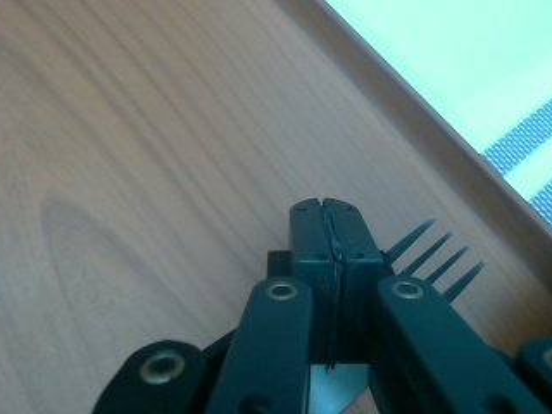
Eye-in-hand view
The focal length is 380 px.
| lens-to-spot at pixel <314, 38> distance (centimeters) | 14.6 |
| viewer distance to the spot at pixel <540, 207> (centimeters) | 12.6 |
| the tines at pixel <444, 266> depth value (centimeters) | 11.8 |
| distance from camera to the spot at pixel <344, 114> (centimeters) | 13.6 |
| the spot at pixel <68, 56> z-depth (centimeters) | 14.2 |
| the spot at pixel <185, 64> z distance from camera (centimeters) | 14.2 |
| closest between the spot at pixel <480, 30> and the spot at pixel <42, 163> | spot at pixel <42, 163> |
